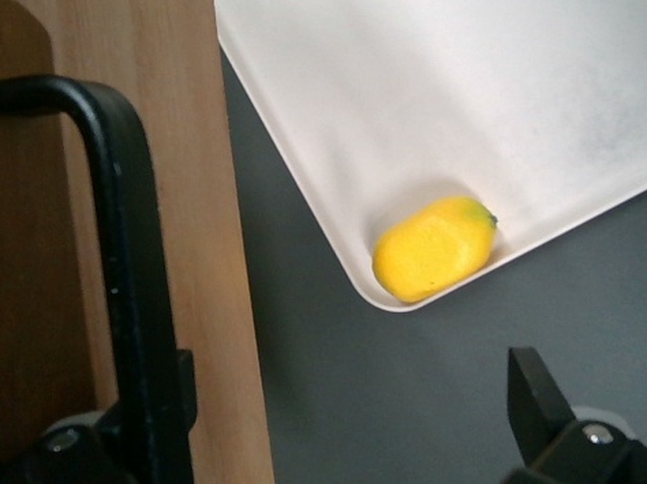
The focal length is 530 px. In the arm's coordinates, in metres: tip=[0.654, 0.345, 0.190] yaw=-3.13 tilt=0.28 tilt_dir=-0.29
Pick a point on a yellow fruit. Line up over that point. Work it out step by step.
Yellow fruit: at (430, 251)
Where the gripper would land: (438, 253)
Offset right in the picture ~ -0.005 m
Offset up in the picture ~ 0.001 m
Picture right, in the arm's axes = (cos(yaw), sin(yaw)) = (cos(-3.13), sin(-3.13)) = (-1.000, -0.012)
Picture up, in the arm's axes = (-sin(yaw), cos(yaw)) = (0.012, -1.000)
Move = offset right * picture right + offset up * picture up = -0.005 * (-1.000, -0.012) + 0.001 * (0.012, -1.000) = (0.005, -0.001) m
New position = tip + move = (0.654, 0.345) + (0.005, -0.001) = (0.659, 0.344) m
Length of the move = sqrt(0.005**2 + (-0.001)**2) = 0.005 m
Lined up to begin with (within 0.02 m)? 0.005 < 0.02, so yes
